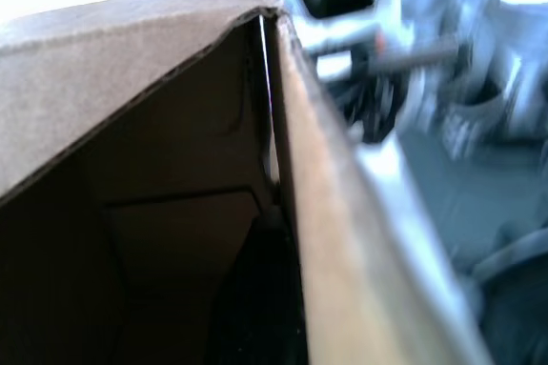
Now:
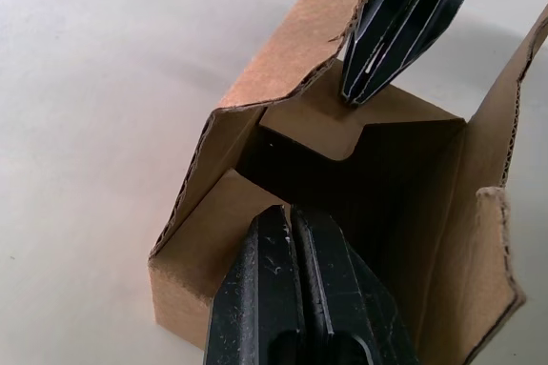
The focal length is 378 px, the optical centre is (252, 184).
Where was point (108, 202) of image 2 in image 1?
out of view
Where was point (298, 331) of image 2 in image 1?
on the gripper
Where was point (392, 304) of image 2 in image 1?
on the gripper
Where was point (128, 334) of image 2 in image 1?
out of view
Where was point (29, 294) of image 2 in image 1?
out of view
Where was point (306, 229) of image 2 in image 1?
on the gripper
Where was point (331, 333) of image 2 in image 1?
on the gripper
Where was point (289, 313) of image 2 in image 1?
on the gripper
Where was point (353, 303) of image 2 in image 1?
on the gripper
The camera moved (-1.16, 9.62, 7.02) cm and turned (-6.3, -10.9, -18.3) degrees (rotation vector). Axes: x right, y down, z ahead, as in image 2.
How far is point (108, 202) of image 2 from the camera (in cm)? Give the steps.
Match in image 1: out of view, so can't triangulate
Depth by eye ≈ 14.9 cm
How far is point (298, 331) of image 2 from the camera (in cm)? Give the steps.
Match in image 1: it moves with the camera, so can't triangulate
Depth by eye ≈ 5.8 cm
